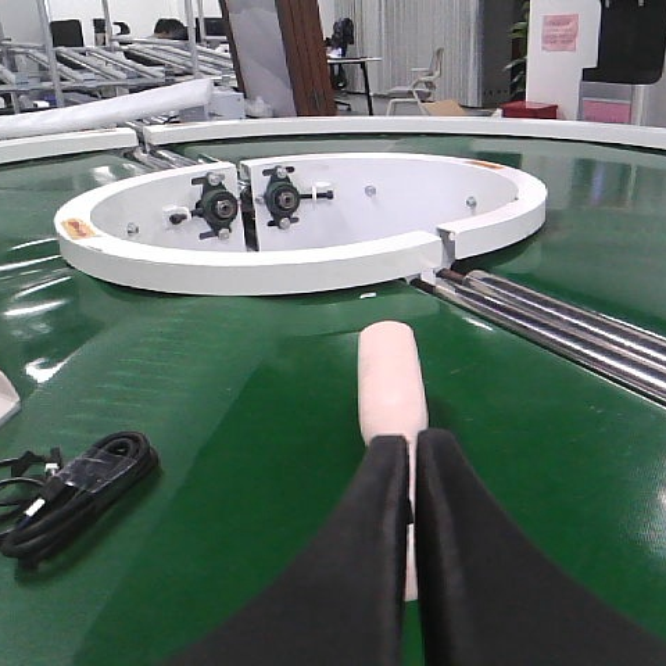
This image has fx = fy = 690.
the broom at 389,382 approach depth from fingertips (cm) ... 25.7
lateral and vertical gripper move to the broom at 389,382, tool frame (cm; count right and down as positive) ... [-0.9, 11.3]
